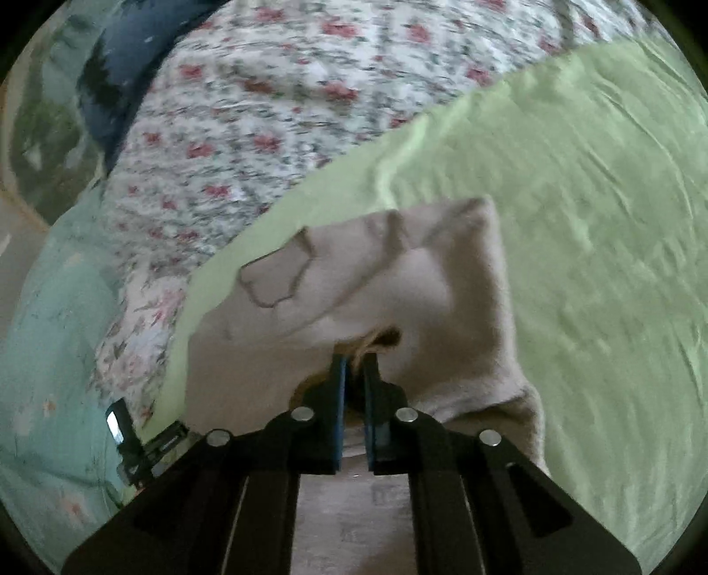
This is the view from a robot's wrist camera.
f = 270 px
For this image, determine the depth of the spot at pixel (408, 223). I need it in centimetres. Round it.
25 cm.

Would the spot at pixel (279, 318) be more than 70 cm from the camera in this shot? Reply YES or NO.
NO.

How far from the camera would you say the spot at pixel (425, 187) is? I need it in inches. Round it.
10 in.

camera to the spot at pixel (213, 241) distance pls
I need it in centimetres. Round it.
54 cm.

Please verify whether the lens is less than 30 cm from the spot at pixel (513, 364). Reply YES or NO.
YES.

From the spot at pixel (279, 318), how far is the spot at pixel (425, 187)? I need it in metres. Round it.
0.22 m.

